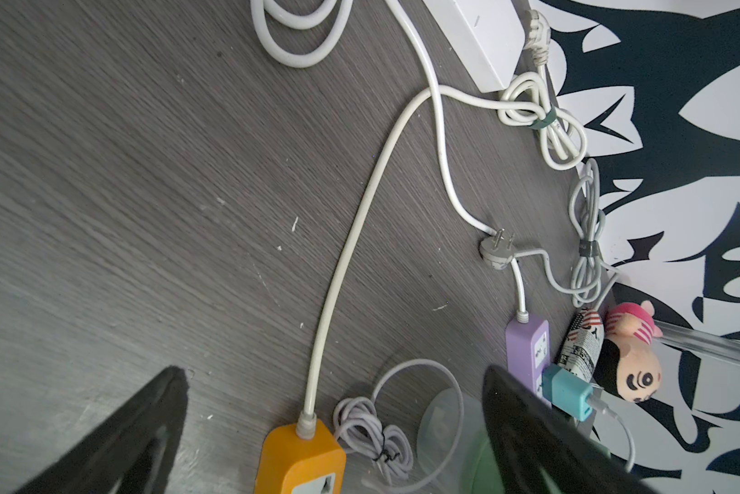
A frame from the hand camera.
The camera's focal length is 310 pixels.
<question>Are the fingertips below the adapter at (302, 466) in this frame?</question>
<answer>no</answer>
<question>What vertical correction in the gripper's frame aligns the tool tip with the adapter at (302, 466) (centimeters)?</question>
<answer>down by 12.6</answer>
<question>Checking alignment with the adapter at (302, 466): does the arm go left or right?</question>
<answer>left</answer>
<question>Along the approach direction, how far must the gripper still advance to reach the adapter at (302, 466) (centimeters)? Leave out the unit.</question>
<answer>3.9</answer>
